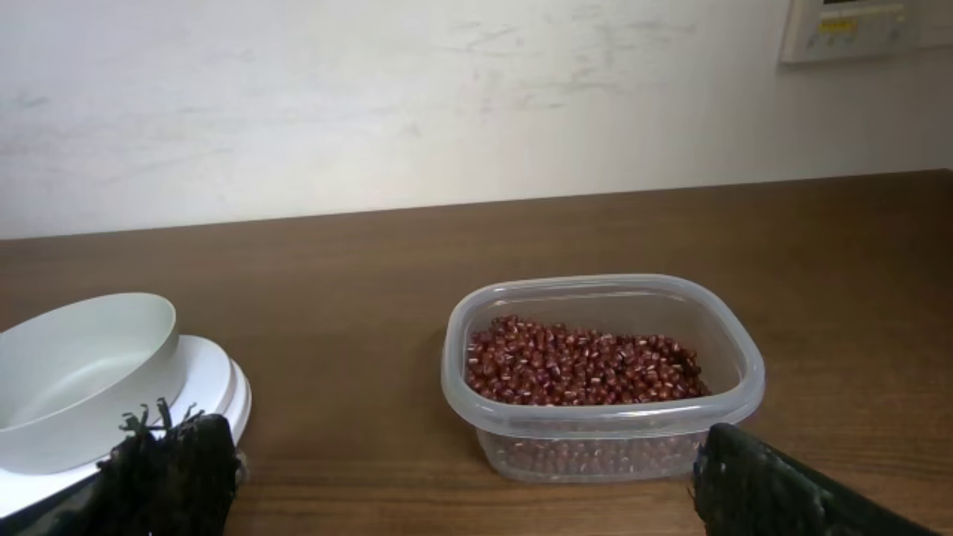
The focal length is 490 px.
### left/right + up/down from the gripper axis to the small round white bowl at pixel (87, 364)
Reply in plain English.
Move 0.263 m left and 0.124 m down.

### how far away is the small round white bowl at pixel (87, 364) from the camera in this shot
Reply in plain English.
Approximately 0.325 m.

